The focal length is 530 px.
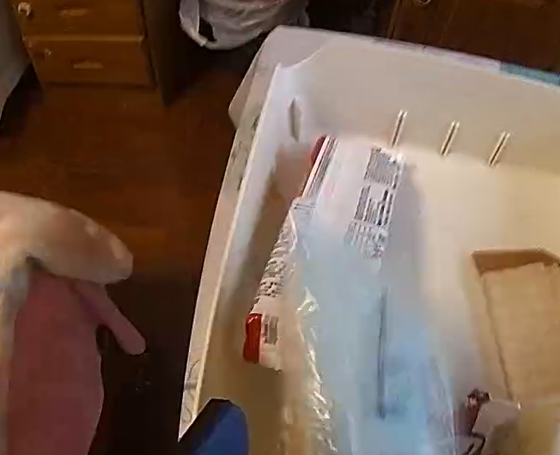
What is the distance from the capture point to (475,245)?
1.124 feet

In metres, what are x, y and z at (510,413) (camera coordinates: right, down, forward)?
(0.132, 0.111, 0.277)

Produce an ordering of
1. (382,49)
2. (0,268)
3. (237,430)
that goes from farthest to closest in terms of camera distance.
(0,268)
(382,49)
(237,430)

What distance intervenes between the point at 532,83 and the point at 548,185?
98 millimetres

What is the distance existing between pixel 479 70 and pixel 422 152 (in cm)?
8.5

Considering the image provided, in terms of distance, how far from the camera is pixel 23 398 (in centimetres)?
43.5

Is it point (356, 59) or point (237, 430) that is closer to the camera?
point (237, 430)

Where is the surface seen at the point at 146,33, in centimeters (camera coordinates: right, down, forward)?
(-29.7, -39.4, 103.4)

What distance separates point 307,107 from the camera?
36.3 cm

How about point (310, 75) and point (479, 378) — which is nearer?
point (479, 378)

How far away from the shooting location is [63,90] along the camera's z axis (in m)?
1.246

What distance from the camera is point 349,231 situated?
11.51 inches

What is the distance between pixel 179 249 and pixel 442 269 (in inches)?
30.74

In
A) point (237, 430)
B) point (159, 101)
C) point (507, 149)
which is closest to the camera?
point (237, 430)

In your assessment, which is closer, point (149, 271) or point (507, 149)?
point (507, 149)

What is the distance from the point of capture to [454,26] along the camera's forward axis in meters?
0.890

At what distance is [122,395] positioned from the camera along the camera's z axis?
0.896 metres

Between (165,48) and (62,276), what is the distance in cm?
75.7

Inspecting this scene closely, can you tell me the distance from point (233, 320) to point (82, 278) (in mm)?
350

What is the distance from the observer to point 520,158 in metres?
0.362

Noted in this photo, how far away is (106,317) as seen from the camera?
620 millimetres

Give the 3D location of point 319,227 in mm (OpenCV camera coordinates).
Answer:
(22, 0, 292)

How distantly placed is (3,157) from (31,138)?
84 millimetres
